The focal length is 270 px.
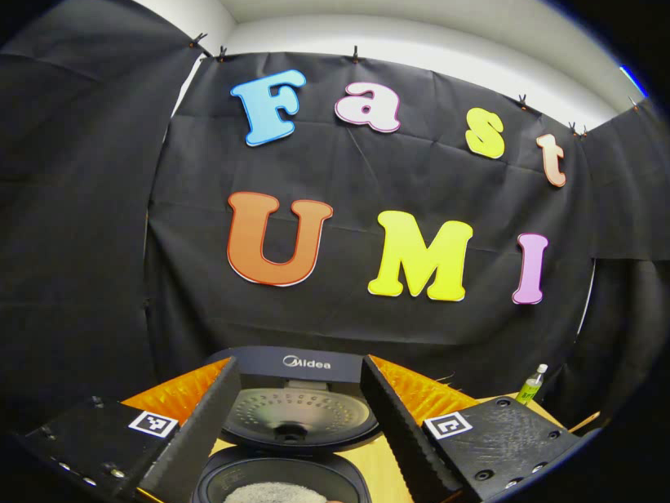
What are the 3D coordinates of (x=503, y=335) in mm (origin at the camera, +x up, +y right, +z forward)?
(-361, 659, 797)

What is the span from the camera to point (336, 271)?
78.8 cm

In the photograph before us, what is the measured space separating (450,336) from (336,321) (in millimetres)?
409

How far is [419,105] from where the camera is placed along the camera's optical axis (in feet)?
2.537

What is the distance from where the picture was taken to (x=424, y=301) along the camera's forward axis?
0.816 m

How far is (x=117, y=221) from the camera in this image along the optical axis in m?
0.555

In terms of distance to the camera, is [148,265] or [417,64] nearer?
[148,265]

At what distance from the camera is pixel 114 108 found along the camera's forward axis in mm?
427

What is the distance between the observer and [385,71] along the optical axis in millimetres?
754

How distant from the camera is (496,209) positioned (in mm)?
818

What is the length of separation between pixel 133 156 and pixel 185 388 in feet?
2.656

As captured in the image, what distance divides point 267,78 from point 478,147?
2.729 feet

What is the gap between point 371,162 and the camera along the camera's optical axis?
0.790 metres

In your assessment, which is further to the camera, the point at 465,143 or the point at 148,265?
the point at 465,143

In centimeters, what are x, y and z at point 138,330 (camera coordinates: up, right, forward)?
(-30.3, -63.9, 63.9)

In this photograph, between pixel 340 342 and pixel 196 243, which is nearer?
pixel 196 243

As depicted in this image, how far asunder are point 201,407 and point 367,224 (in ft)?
2.489

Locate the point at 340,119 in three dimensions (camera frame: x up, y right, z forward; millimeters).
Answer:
(498, 29, 767)

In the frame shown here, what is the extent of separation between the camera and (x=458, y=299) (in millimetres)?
813

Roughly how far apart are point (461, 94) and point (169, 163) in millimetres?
1139

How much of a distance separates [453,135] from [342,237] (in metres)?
0.596
